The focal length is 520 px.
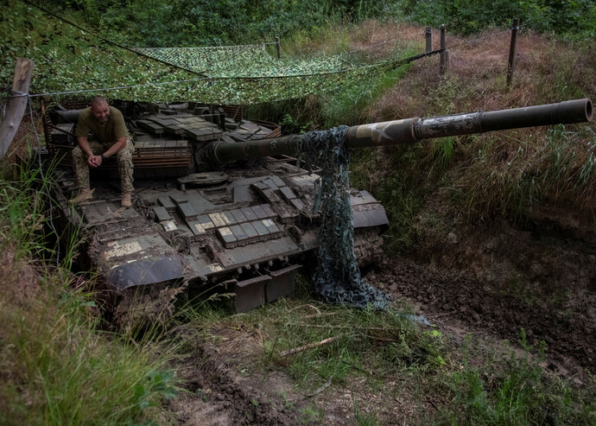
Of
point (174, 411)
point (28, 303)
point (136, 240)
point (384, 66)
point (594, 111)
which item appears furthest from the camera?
point (384, 66)

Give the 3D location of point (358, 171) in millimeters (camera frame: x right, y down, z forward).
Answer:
(956, -660, 8305)

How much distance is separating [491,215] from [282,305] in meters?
2.92

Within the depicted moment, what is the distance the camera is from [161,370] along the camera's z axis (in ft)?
12.0

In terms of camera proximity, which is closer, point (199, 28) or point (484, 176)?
point (484, 176)

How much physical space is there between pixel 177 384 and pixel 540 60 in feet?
23.3

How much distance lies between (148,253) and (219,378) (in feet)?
4.32

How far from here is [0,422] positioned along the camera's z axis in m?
2.30

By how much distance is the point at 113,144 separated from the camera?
5953 millimetres

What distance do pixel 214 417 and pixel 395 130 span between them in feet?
9.32

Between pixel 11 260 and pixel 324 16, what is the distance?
39.5 ft

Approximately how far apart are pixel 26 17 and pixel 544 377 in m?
6.05

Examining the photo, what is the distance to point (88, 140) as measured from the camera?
6074 millimetres

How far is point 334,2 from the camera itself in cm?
1436

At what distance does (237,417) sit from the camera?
4.05 metres

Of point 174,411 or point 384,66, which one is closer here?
point 174,411

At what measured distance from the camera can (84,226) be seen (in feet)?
17.1

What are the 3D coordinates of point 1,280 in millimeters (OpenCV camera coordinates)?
(-1815, 412, 3189)

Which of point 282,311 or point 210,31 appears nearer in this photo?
point 282,311

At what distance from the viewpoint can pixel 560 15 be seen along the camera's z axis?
32.6 feet

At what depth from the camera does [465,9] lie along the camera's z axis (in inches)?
450

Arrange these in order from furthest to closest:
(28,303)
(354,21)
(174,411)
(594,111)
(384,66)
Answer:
(354,21) > (384,66) > (594,111) > (174,411) > (28,303)

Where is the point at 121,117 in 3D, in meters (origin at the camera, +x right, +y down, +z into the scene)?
(-1.99, -1.08, 5.87)
